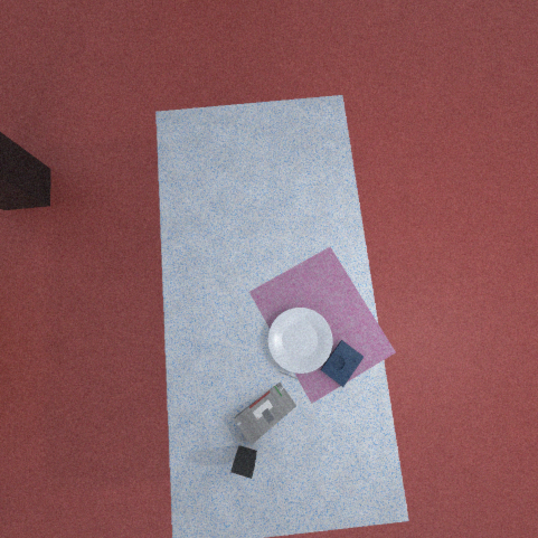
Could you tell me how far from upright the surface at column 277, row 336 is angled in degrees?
67°
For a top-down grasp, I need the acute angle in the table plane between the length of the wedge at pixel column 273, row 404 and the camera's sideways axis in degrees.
36°
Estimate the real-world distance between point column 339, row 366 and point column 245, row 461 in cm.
31.2 cm
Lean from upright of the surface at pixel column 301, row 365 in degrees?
66°
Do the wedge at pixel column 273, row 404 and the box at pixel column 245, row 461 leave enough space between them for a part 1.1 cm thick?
yes
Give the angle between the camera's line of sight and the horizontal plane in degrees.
78°
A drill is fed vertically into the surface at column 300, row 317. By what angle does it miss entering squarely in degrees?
23°
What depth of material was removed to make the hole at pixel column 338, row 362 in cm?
0.8 cm
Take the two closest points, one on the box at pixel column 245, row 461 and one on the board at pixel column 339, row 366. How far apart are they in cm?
25.0 cm
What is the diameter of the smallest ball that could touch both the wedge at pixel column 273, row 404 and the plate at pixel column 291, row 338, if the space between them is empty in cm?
4.0 cm
